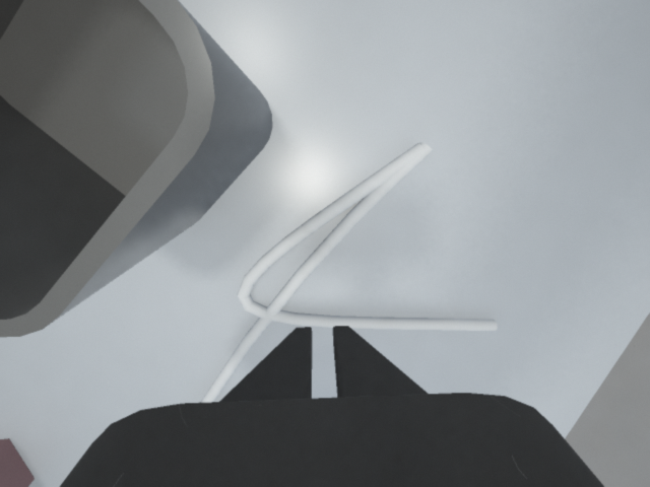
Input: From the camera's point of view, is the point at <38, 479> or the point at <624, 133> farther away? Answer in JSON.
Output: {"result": "point at <38, 479>"}
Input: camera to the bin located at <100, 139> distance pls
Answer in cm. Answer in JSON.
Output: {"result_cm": 11.4}
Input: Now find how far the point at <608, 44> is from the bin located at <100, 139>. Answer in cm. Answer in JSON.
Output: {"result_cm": 20.5}
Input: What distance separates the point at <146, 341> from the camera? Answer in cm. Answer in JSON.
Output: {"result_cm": 14.8}
